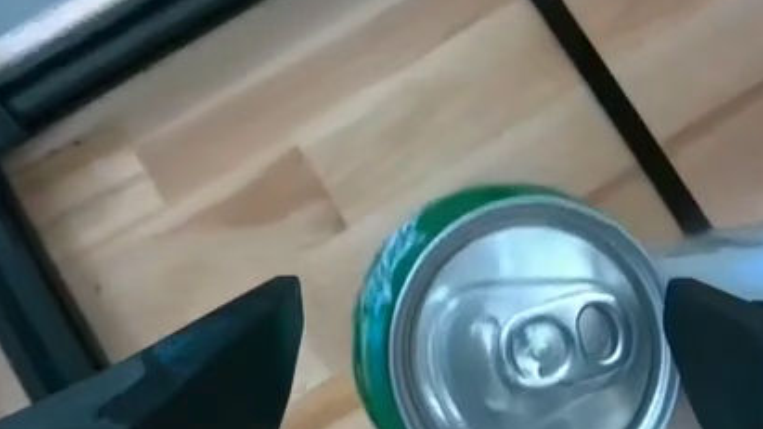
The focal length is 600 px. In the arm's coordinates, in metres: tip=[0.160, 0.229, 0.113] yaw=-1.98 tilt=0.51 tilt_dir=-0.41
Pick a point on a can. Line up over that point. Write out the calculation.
Can: pixel (550, 398)
Where the gripper would land: (485, 304)
Error right in the picture ≈ 0.012 m
Error up in the picture ≈ -0.017 m
Picture right, in the arm's axes = (cos(yaw), sin(yaw)) = (cos(-1.98), sin(-1.98)) = (-0.398, -0.917)
Picture up, in the arm's axes = (-sin(yaw), cos(yaw)) = (0.917, -0.398)
Move = error right * picture right + error up * picture up = 0.012 * (-0.398, -0.917) + (-0.017) * (0.917, -0.398) = (-0.020, -0.004) m
Target = tip + move = (0.160, 0.229) + (-0.020, -0.004) = (0.140, 0.225) m
Distance to move = sqrt((-0.020)^2 + (-0.004)^2) = 0.02040 m
Lined up before moving (within 0.02 m)? 0.02040 >= 0.02, so no
